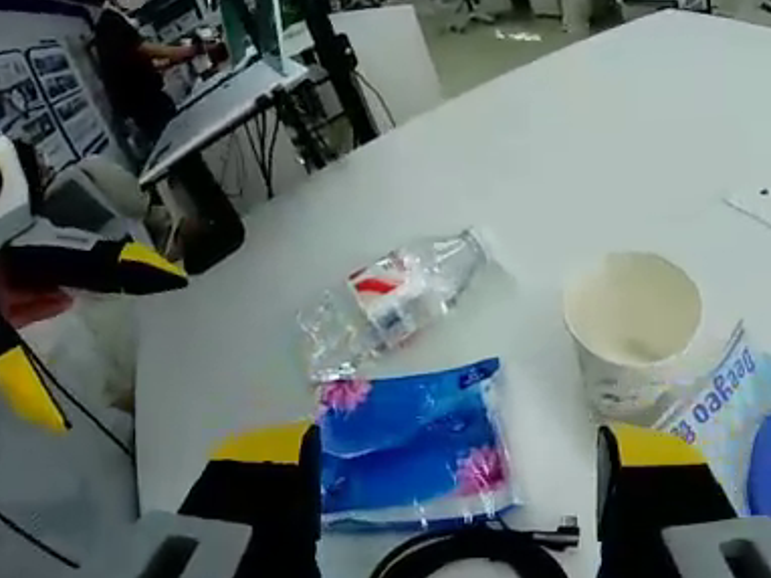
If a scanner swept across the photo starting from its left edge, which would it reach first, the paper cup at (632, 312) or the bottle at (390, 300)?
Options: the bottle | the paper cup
the bottle
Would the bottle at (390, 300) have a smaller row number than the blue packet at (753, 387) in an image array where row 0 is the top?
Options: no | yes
yes
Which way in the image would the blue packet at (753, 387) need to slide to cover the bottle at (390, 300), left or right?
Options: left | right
left
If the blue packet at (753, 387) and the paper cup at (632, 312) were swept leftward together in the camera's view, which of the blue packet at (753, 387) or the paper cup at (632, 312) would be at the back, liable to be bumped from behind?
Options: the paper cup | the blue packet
the blue packet
